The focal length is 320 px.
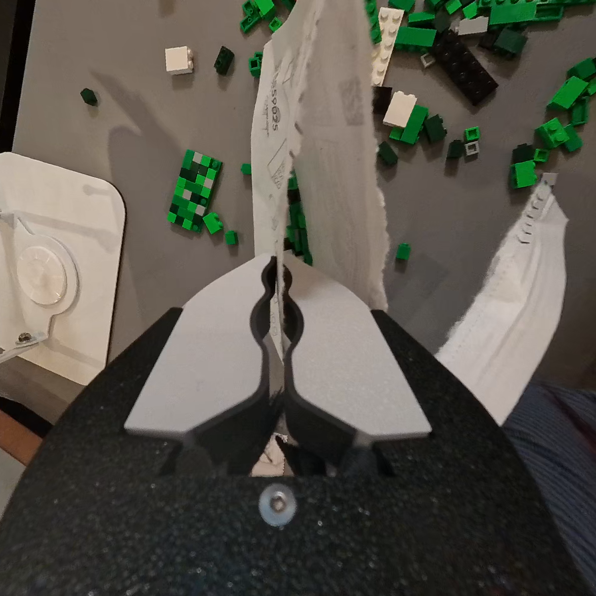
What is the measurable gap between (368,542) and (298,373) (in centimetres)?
3.5

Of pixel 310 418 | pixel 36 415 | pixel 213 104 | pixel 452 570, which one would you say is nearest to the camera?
pixel 452 570

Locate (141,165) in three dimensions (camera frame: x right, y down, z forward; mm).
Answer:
(-143, -122, 276)

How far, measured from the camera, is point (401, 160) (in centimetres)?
23.8

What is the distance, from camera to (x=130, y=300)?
31.5 centimetres

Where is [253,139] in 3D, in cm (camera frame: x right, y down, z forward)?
(-2.6, -9.2, 18.0)

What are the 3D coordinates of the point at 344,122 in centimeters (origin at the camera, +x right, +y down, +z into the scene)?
(1.3, -5.1, 9.0)

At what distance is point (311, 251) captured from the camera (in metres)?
0.149

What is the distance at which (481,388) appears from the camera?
0.136 metres

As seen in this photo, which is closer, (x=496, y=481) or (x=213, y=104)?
(x=496, y=481)

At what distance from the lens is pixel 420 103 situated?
22.6 cm

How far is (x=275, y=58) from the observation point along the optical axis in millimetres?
144

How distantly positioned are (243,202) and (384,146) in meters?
0.118

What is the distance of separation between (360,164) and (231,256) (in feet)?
0.673

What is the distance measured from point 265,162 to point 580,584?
0.164 meters

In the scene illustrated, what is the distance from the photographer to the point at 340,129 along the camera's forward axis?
3.63 inches

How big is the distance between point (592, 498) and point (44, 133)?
485 mm

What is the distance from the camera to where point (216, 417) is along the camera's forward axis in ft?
0.218

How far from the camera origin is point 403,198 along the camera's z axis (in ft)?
0.801

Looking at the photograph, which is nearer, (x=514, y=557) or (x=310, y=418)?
(x=514, y=557)

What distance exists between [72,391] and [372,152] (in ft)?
1.362

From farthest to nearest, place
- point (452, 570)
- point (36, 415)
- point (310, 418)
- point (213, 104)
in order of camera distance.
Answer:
point (36, 415), point (213, 104), point (310, 418), point (452, 570)

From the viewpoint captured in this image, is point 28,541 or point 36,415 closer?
point 28,541
